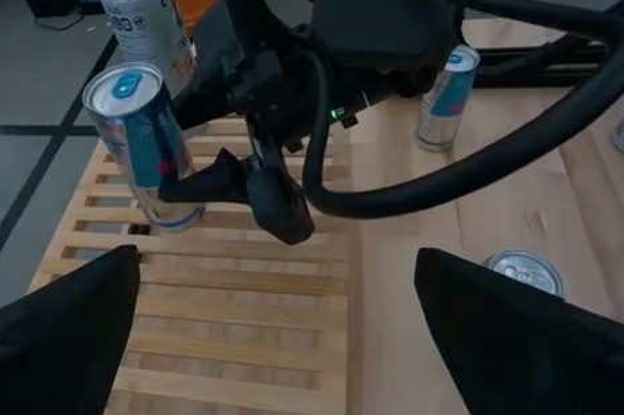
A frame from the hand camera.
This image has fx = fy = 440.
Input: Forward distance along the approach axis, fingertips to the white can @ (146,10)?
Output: Close to 25.3 centimeters.
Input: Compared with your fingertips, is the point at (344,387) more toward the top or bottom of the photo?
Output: The point at (344,387) is closer to the bottom edge than the fingertips.
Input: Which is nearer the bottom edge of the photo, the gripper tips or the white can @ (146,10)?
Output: The gripper tips are closer to the bottom edge than the white can @ (146,10).
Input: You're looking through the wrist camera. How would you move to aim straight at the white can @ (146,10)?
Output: Move 8.8 centimeters left and 7.5 centimeters up to align with the white can @ (146,10).
